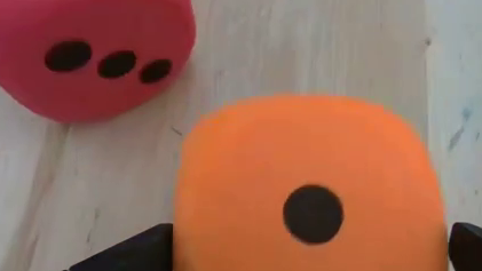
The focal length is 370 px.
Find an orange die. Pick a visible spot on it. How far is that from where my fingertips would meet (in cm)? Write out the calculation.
Where the fingertips would meet: at (312, 241), depth ~ 10.9 cm
Orange die: at (307, 231), depth ~ 9.9 cm
Ahead = object depth - fingertip depth = 9.9 - 10.9 = -1.0 cm
Right of the fingertips ~ -0.2 cm
Down from the fingertips ~ -0.4 cm
Straight-line distance = sqrt(ahead**2 + right**2 + down**2) = sqrt((-1.0)**2 + (-0.2)**2 + (-0.4)**2) = 1.1 cm
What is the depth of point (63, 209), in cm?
17.3
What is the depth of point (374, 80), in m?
0.207
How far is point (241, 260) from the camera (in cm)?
9.7
